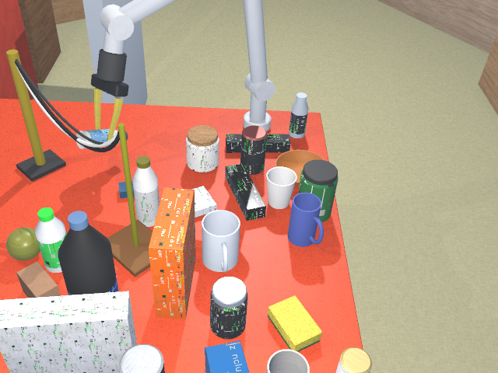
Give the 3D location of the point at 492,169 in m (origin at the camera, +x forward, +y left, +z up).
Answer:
(2.596, -1.178, 0.085)

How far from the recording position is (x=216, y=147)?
1.416 m

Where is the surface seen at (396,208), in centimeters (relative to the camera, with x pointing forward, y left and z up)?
(234.4, -64.5, -9.7)

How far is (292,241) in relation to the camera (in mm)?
1263

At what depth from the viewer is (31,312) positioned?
0.884 meters

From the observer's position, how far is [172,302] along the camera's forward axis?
1058 mm

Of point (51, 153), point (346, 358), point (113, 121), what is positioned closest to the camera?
point (346, 358)

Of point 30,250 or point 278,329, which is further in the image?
point 30,250

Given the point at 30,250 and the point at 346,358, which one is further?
the point at 30,250

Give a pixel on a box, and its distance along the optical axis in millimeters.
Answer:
(203, 202), 1330 millimeters

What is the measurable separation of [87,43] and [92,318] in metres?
2.818

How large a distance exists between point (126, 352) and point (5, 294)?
0.372m

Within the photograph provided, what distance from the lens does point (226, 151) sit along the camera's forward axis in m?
1.526

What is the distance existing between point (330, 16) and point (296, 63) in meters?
0.786

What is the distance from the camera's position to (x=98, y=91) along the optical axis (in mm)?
1368

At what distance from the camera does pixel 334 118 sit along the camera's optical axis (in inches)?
112.63

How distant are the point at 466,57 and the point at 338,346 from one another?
2.953 m

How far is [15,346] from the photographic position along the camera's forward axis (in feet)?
2.939
